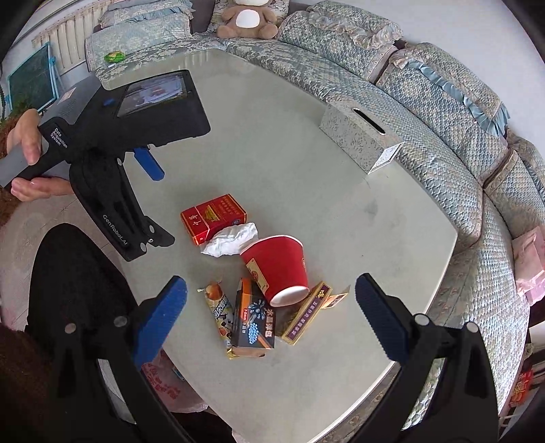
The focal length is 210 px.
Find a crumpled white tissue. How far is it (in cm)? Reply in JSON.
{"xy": [231, 244], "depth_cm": 27.6}
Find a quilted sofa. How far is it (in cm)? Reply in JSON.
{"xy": [425, 102], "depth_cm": 81.8}
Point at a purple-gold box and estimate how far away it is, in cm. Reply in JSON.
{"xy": [306, 317], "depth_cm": 22.4}
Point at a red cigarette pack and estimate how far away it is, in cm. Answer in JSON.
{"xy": [213, 218], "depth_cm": 29.7}
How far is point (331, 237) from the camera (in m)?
0.352
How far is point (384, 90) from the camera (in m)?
0.968
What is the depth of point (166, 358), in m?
0.223
